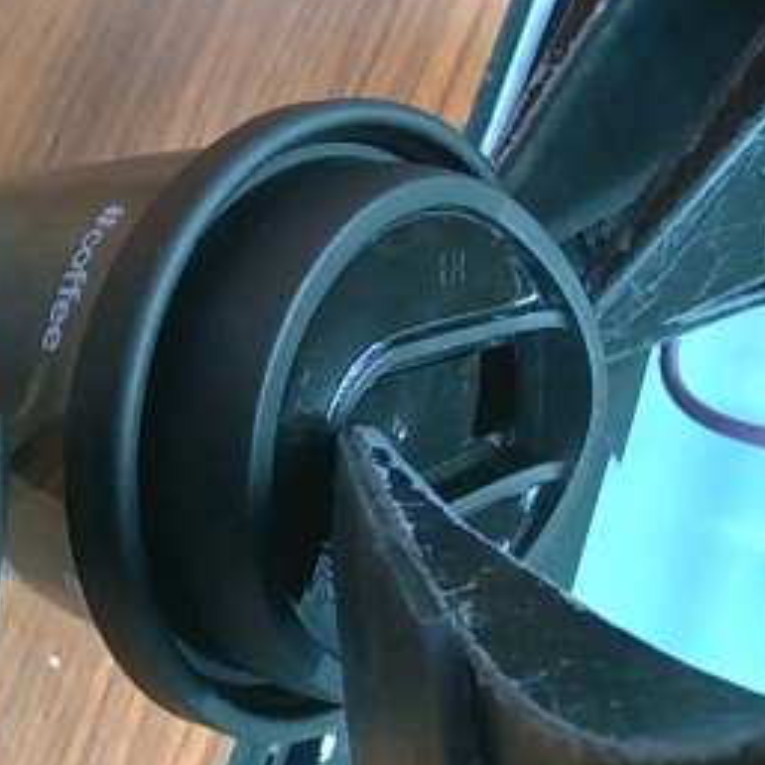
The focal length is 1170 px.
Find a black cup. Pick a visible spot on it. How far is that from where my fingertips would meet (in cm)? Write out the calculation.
Where the fingertips would meet: pixel (160, 449), depth: about 14.8 cm
Black cup: pixel (177, 322), depth: about 13.8 cm
Ahead = object depth - fingertip depth = 13.8 - 14.8 = -1.0 cm
Right of the fingertips: about 0.3 cm
Down from the fingertips: about -1.7 cm
Straight-line distance = sqrt(ahead^2 + right^2 + down^2) = sqrt((-1.0)^2 + 0.3^2 + (-1.7)^2) = 2.0 cm
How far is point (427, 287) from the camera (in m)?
0.153
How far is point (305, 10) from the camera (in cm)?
30.5
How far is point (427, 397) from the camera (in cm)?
16.1
